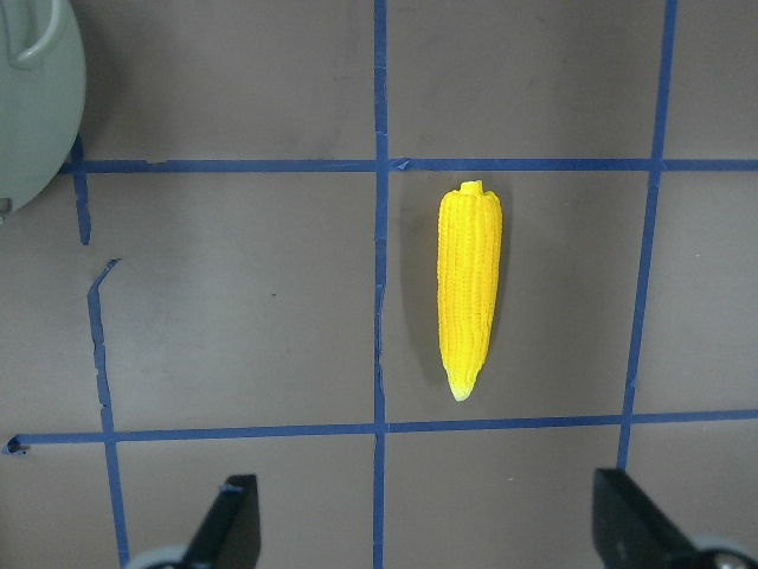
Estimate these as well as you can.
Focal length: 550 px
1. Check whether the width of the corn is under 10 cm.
yes
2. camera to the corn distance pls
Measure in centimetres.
42.6 cm
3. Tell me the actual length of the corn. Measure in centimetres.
18.4 cm
